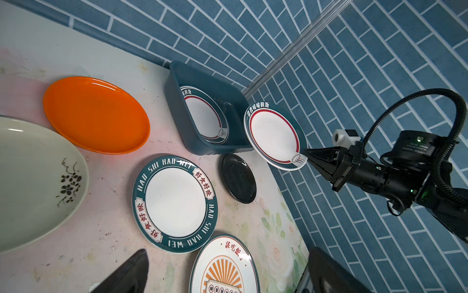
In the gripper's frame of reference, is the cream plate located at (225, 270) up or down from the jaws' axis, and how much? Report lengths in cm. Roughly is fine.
26 cm down.
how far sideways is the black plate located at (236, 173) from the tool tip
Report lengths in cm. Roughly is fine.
3 cm to the right.
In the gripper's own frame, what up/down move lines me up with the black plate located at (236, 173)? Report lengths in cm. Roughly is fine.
17 cm down.
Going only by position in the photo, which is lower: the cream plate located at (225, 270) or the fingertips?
The cream plate located at (225, 270).
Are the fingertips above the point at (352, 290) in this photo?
Yes.
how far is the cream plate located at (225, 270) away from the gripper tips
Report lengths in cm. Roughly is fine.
30 cm.
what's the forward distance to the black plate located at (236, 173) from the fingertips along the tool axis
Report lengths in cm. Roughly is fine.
37 cm.
